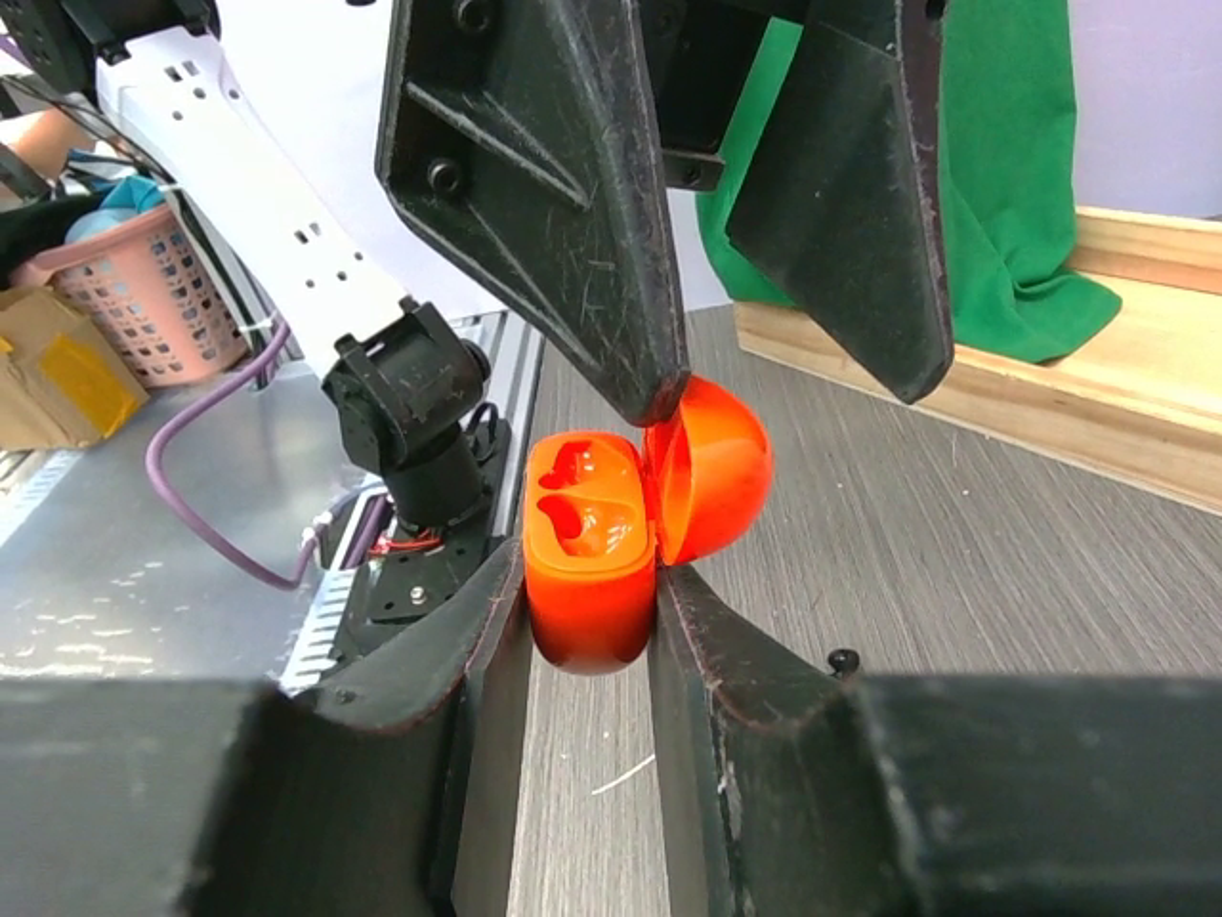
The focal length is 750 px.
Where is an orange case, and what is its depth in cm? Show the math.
Location: (608, 511)
Opposite edges: (531, 615), (724, 390)
Span in the image = sqrt((724 - 531)**2 + (615 - 390)**2) = 296 px
True span ~ 4.6 cm
Distance = focal length * true span / span in the image = 750 * 4.6 / 296 = 11.7 cm
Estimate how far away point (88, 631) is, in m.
0.52
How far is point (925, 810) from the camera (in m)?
0.03
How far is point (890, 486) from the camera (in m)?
0.46
